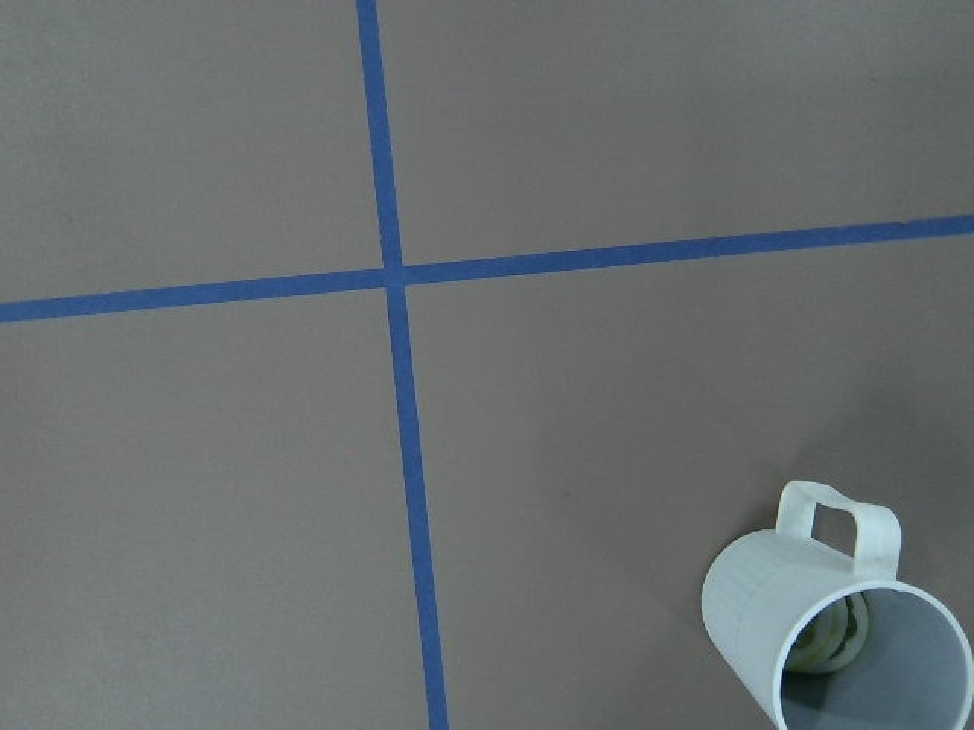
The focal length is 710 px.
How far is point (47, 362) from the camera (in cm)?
35.2
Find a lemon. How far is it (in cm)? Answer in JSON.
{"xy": [827, 636], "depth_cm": 34.1}
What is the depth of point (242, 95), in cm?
35.4
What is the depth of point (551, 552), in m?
0.36
